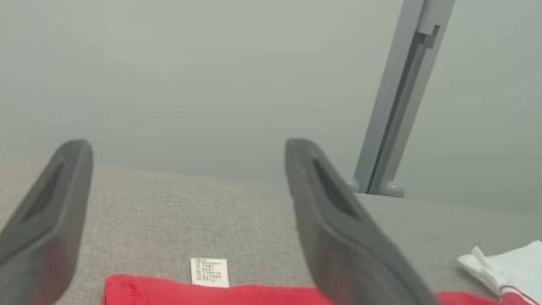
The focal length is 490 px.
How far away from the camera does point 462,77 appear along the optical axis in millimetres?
746

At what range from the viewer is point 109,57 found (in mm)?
642

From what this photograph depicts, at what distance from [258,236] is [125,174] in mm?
148

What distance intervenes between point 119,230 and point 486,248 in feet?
0.982

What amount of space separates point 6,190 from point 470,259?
373 millimetres

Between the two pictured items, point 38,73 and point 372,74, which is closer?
point 38,73

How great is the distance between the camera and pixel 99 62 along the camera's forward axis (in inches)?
25.30

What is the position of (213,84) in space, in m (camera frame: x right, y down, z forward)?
(-0.084, -0.095, 0.685)

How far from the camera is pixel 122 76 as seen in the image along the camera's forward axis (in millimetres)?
658

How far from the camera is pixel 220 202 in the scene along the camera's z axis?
1.422ft

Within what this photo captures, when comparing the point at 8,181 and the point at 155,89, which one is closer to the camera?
the point at 8,181

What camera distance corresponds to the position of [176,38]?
0.644 m

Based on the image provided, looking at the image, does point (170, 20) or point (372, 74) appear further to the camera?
point (372, 74)

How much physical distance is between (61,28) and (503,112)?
0.659 metres

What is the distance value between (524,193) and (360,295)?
86.6 centimetres

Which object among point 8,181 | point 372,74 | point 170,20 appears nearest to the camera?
point 8,181

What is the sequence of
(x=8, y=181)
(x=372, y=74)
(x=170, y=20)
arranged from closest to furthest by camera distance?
(x=8, y=181)
(x=170, y=20)
(x=372, y=74)

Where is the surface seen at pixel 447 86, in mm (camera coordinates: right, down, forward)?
(255, -98, 751)

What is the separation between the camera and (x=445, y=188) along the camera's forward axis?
0.832 metres

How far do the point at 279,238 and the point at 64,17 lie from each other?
43.0cm

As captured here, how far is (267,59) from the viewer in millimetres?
681

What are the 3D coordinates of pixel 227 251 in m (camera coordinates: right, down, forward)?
(-0.033, 0.071, 0.363)

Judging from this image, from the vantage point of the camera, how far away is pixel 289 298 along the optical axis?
320 millimetres
